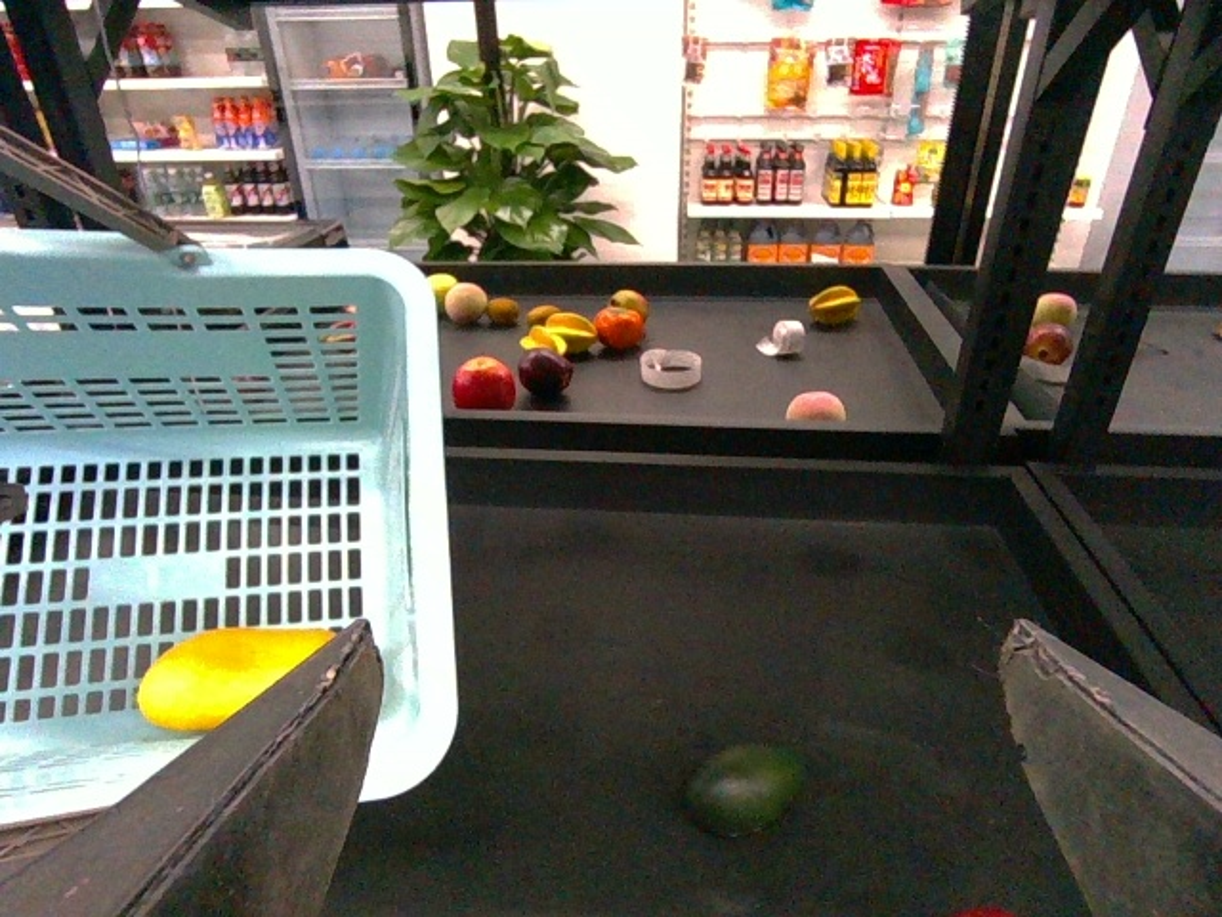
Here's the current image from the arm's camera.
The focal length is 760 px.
Q: Using a camera frame where z increases straight out from the lens, is the z value of the tape roll near x=673, y=371 larger than that of the smooth dark green fruit near x=745, y=788?
A: yes
Q: If you listed the objects in the order a Hebrew reader scans a line, which comes first, the tape roll near x=673, y=371 or the red apple near x=482, y=386?
A: the tape roll
Q: If this photo were rotated 90 degrees clockwise, would the smooth dark green fruit near x=745, y=788 end up below or above the red apple near x=482, y=386?
A: below
